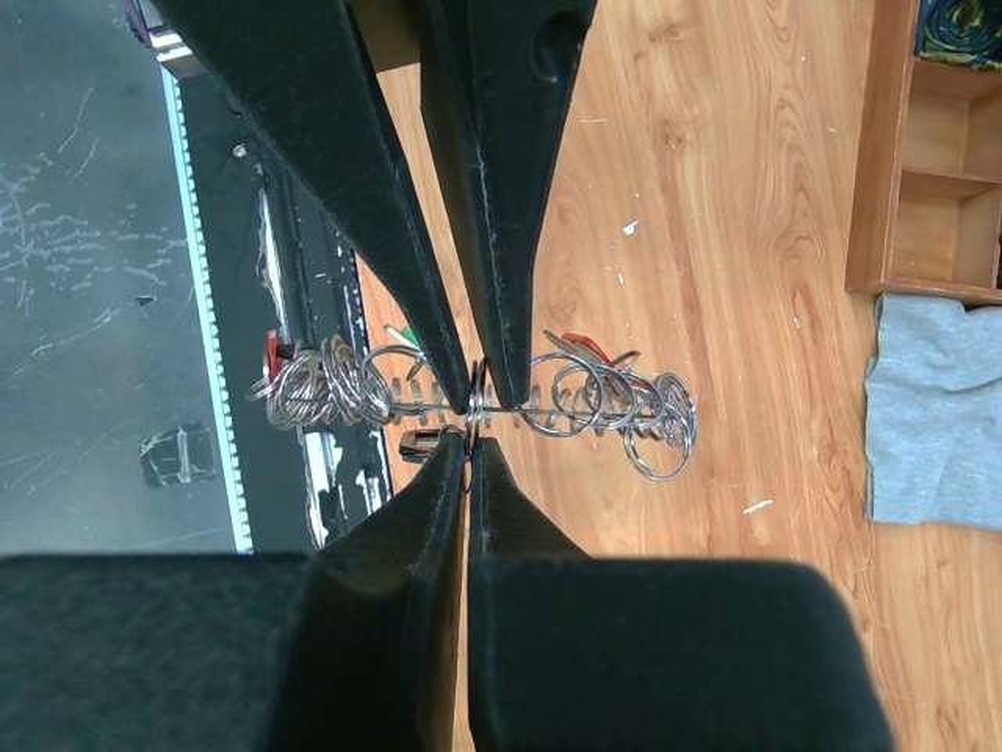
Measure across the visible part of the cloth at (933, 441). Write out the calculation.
Actual size ≈ 18.2 cm
Edges: (933, 298), (933, 520)
Apparent size = 520 - 298 = 222 px
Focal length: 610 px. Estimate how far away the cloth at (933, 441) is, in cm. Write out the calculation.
Depth = focal length × actual size / apparent size = 610 × 18.2 / 222 = 50.0 cm
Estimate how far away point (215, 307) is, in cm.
48.9
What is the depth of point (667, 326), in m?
0.503
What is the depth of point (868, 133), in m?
0.497
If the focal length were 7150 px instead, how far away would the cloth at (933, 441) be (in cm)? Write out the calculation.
Depth = focal length × actual size / apparent size = 7150 × 18.2 / 222 = 586.2 cm
